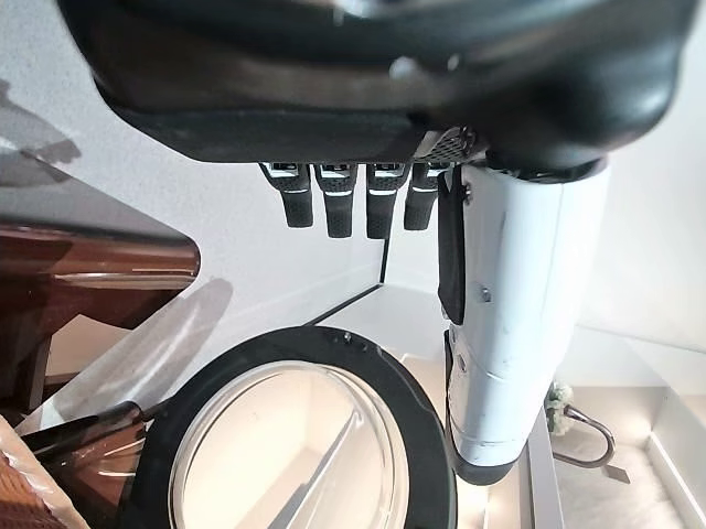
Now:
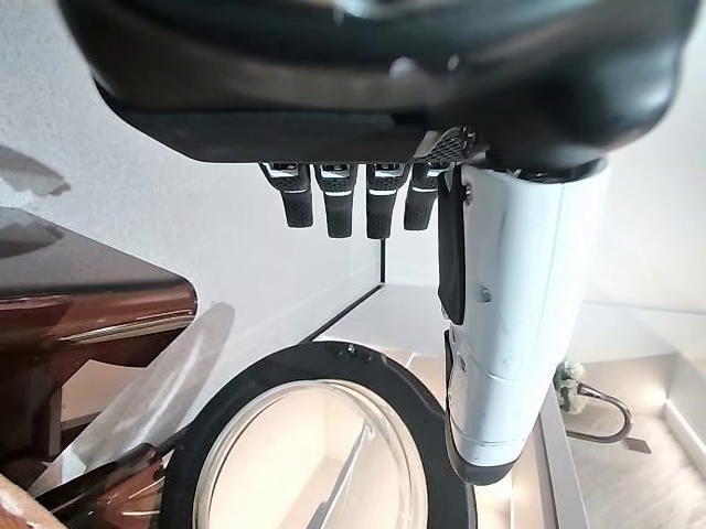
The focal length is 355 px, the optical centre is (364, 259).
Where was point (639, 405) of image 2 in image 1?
[622, 434]
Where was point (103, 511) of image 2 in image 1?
[76, 465]
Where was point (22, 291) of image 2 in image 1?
[23, 220]
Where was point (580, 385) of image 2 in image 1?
[567, 407]
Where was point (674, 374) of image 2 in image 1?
[661, 407]
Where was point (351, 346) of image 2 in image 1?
[347, 334]
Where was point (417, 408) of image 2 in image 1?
[407, 403]
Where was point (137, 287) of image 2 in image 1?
[141, 238]
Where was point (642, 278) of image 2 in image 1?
[642, 307]
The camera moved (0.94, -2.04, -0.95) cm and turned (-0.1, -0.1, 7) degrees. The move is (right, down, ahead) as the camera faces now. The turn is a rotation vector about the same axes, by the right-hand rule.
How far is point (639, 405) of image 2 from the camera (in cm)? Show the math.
Match in image 1: (622, 434)
Lens distortion: small
With the camera's turn undone = (622, 434) rotated by (0.1, 0.1, -7) degrees = (642, 401)
Parallax in y = 401 - 405 = -4 px, too small to triangulate
Estimated depth ≈ 133.7 cm
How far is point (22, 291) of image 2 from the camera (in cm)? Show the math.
Match in image 1: (23, 220)
Lens distortion: small
With the camera's turn undone = (23, 220) rotated by (0.1, 0.1, -7) degrees = (22, 261)
Parallax in y = 261 - 291 = -30 px
Pixels from centre = 261 - 259 = 2 px
Depth = (focal length · move down - pixels from centre · move ahead) / parallax = (355 · (-2.04) - 2 · (-0.95)) / (-30) = (-724.2 - (-1.9)) / (-30) = -722.3 / (-30) = 24.1 cm
